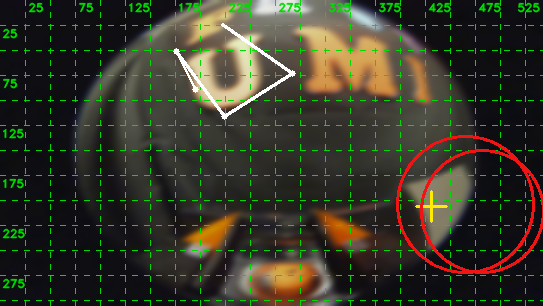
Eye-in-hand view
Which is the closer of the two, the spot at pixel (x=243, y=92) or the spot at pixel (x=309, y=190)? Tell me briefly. The spot at pixel (x=243, y=92), by the look of it.
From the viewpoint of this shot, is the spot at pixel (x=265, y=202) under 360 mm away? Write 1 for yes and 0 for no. 0
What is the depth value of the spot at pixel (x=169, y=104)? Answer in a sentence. It's roughly 430 mm from the lens.
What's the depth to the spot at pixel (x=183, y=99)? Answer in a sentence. That's 434 mm.
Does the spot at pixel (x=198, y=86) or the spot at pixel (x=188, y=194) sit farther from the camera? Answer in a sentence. The spot at pixel (x=188, y=194), it's more distant.
